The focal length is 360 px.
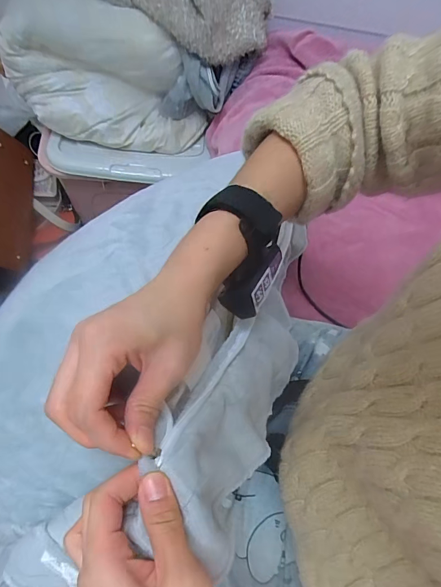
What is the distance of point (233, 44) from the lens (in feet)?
2.801

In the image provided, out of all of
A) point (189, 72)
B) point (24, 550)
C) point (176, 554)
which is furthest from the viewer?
point (189, 72)

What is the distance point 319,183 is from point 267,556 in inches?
14.66

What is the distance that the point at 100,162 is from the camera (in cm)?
88.8

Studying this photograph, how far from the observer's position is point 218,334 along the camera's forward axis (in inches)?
12.20

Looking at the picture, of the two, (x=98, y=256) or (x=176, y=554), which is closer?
(x=176, y=554)

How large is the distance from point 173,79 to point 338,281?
23.39 inches

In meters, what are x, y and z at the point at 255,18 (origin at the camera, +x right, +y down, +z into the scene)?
(0.070, -0.591, 0.873)

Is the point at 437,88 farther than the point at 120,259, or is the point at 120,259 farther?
the point at 120,259

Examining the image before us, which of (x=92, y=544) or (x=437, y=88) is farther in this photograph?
(x=437, y=88)

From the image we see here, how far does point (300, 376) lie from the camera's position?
448 millimetres

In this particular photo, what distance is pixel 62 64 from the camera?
0.846 metres

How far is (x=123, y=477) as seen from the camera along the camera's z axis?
0.639 ft

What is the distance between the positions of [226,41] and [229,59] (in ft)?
0.106

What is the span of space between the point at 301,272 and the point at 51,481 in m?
0.509

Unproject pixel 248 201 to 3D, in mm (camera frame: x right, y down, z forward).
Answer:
(19, -63, 266)

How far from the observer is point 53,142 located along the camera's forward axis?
3.015 feet

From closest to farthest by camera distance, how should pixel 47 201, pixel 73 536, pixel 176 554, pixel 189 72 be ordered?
pixel 176 554, pixel 73 536, pixel 189 72, pixel 47 201

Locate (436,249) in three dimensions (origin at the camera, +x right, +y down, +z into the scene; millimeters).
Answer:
(154, -29, 275)

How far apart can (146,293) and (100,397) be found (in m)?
0.074

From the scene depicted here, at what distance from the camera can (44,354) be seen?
11.00 inches

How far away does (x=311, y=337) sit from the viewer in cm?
47.7

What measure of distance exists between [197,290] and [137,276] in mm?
103
